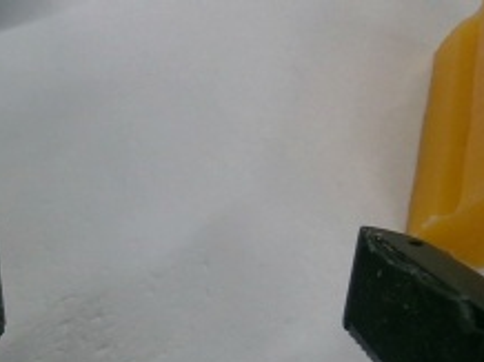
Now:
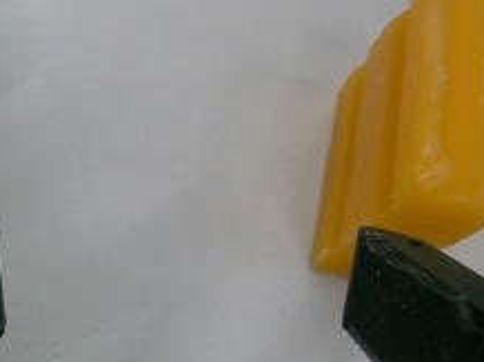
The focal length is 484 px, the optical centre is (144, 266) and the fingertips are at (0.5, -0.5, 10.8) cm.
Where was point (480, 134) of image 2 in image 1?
out of view
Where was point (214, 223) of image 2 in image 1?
[293, 177]
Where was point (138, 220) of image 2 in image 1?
[204, 166]
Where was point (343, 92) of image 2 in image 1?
[442, 50]
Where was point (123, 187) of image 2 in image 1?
[187, 127]
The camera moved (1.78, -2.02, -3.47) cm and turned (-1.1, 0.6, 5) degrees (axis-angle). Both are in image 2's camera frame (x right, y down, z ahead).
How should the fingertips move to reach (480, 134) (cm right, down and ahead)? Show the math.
Match in image 1: out of view, so can't triangulate
Estimated depth ≈ 14.6 cm
Right of the camera ≈ 10.3 cm
Down from the camera ≈ -4.1 cm
From the fingertips = (right, down, depth) - fingertips = (10.3, -4.1, 14.6) - (0.5, -0.5, 10.8) = (9.8, -3.6, 3.8) cm
Is that point where the fingertips would close? no
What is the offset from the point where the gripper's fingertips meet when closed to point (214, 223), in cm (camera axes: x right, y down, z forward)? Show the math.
Match in image 1: (293, 177)
Lens distortion: small
With the camera's turn undone = (293, 177) rotated by (1.1, -0.6, -5) degrees = (279, 155)
Parallax in y = 155 - 223 = -68 px
Pixels from centre = 155 - 266 = -111 px
Depth = (focal length * move down - pixels from centre * move ahead) / parallax = (484 * (-2.02) - (-111) * (-3.47)) / (-68) = (-977.68 - 385.17) / (-68) = -1362.85 / (-68) = 20.0 cm
Right of the camera = (x - centre x) * depth / focal length = (214 - 144) * 20.0 / 484 = 2.9 cm
Down from the camera = (y - centre y) * depth / focal length = (223 - 266) * 20.0 / 484 = -1.8 cm
From the fingertips = (right, down, depth) - fingertips = (2.9, -1.8, 20.0) - (0.5, -0.5, 10.8) = (2.4, -1.3, 9.2) cm
Is that point where the fingertips would close? no
